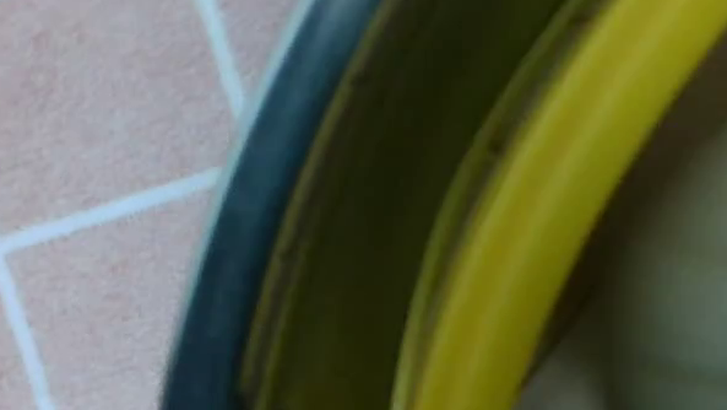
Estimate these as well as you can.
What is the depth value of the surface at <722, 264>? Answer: Estimated at 134 millimetres.
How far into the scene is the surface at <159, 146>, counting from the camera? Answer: 172 millimetres.
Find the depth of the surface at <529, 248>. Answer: Estimated at 85 millimetres.
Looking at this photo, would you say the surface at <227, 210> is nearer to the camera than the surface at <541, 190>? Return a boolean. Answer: False
